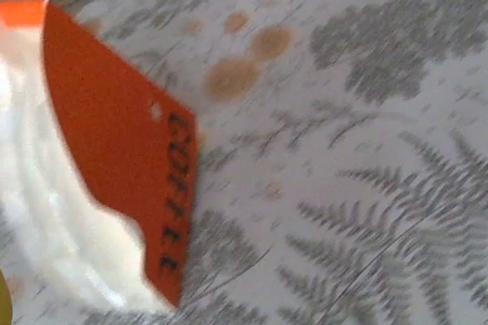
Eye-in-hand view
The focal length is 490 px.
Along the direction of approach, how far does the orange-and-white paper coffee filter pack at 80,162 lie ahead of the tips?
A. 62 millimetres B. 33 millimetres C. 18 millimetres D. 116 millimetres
D

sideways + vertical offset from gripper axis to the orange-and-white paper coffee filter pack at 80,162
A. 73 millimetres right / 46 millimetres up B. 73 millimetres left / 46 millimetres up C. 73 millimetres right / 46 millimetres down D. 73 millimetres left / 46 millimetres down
D

